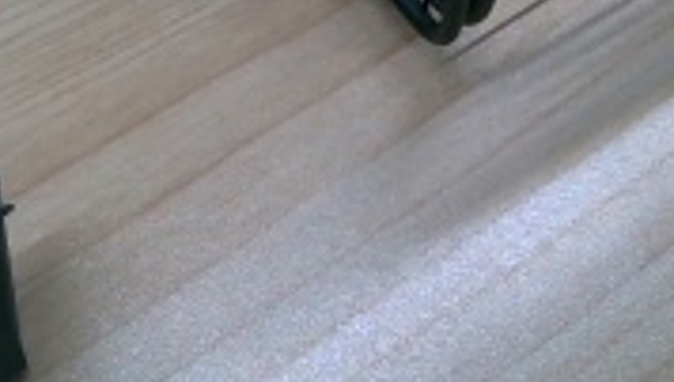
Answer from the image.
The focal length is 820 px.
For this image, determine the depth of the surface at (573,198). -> 10.7cm
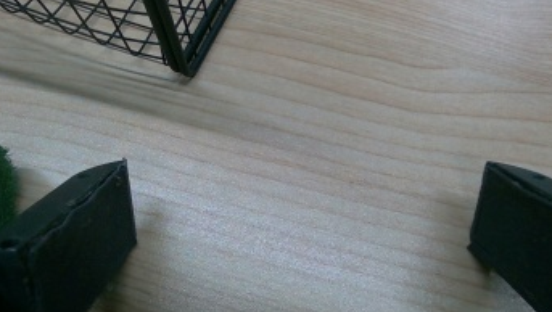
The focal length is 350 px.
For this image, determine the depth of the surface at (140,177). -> 10.3cm
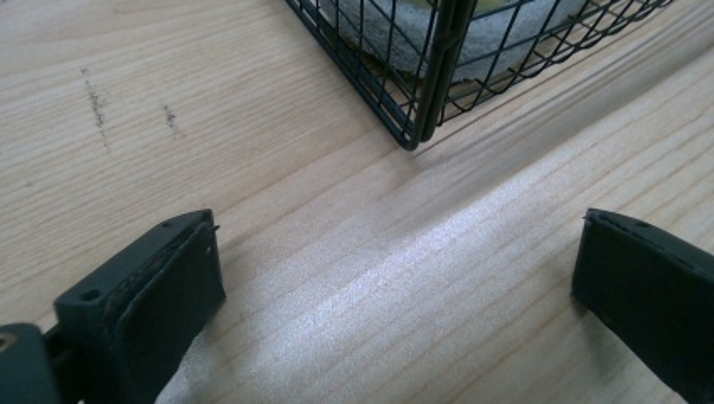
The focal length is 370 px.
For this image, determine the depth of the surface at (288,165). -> 11.5cm
